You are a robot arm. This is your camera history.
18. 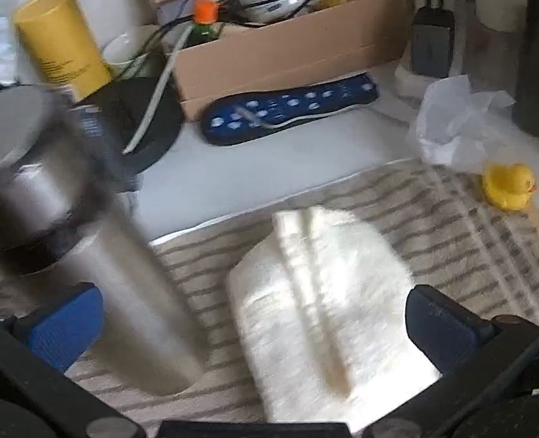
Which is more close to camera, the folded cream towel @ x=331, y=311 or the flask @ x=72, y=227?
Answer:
the flask
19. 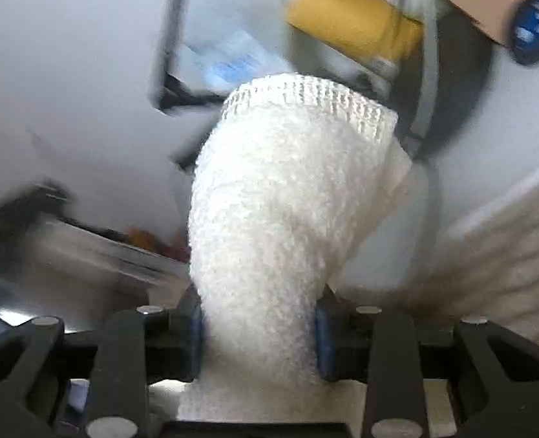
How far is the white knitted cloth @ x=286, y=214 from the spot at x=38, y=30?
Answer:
76.4 cm
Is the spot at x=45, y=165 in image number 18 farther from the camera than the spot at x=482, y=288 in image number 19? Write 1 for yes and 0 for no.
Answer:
0
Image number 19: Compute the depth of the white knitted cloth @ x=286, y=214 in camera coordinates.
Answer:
12.6 cm
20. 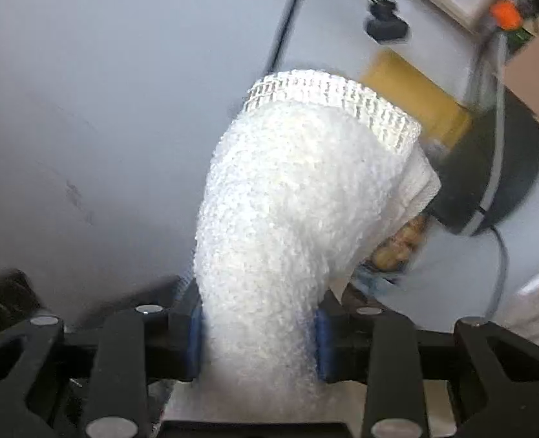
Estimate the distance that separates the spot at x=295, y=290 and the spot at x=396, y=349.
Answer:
3.4 cm
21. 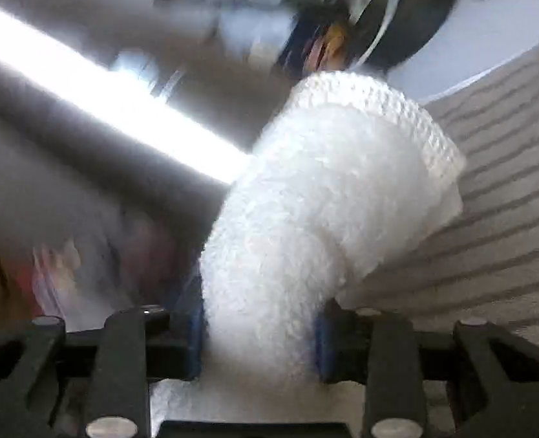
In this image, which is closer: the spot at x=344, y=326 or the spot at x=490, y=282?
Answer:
the spot at x=344, y=326
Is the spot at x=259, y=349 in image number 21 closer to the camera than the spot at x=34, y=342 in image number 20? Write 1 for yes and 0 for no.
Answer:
0
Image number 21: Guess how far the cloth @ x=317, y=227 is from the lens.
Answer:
12.1 cm
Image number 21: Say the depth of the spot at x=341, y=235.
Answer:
12.4 cm
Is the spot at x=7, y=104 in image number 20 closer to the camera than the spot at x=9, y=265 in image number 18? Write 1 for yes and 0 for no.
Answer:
0
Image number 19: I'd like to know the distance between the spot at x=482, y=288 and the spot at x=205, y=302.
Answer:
22.9 cm
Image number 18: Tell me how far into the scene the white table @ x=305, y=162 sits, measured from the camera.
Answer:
47.1 cm
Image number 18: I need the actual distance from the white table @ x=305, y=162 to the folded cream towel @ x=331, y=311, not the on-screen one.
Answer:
19.2 cm
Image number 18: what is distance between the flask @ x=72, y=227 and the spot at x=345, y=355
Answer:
17.4 cm
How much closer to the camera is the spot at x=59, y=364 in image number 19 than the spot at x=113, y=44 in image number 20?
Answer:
63.1 cm
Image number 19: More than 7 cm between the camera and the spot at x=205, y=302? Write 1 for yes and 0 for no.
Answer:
1
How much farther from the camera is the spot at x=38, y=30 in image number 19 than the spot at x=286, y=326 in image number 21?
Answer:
59.3 cm
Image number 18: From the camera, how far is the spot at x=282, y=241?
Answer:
34.4 cm
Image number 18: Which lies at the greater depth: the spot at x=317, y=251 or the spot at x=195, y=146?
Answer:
the spot at x=195, y=146
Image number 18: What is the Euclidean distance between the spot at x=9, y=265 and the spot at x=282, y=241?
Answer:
19.2 cm
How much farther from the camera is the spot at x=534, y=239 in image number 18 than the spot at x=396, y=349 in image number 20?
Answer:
27.9 cm
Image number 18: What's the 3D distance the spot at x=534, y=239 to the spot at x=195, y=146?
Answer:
35.4 cm
